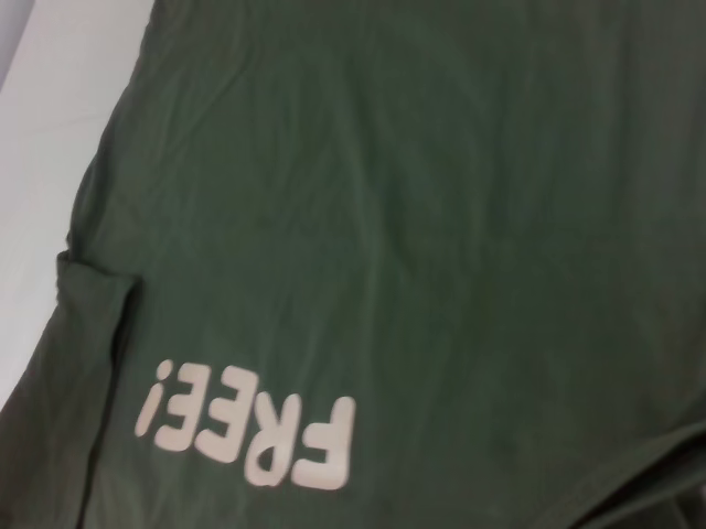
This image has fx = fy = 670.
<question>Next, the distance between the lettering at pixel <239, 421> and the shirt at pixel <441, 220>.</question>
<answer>16.1 centimeters.</answer>
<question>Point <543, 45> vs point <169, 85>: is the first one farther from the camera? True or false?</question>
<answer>False.</answer>
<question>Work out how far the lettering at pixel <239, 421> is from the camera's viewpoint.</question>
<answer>38.1 centimeters.</answer>
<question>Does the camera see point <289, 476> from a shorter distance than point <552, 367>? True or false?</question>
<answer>False.</answer>
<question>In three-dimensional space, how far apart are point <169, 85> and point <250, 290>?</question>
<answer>24.3 centimeters.</answer>
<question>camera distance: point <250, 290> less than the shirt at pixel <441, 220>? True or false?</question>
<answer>False.</answer>
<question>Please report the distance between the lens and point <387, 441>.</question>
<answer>32.0 centimeters.</answer>
